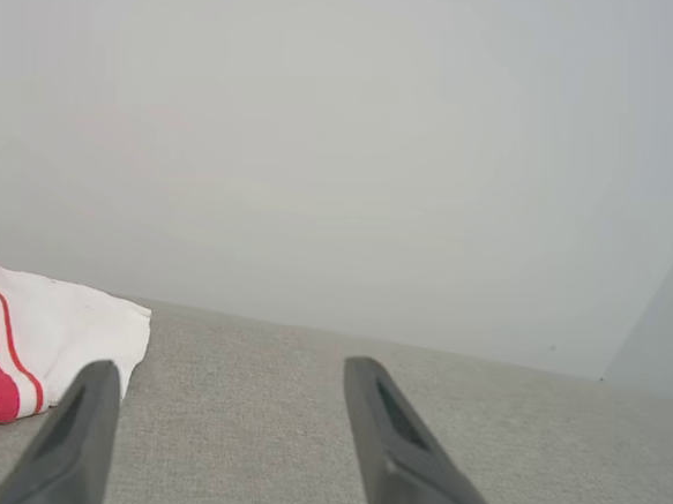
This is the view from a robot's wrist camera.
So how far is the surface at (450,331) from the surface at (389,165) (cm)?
24.6 cm.
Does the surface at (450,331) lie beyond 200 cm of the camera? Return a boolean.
False
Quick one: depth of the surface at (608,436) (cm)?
42.2 cm.
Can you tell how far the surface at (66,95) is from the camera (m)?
0.513 m.
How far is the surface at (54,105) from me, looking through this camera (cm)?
51.4 cm.
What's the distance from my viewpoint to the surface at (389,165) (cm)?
63.7 cm.
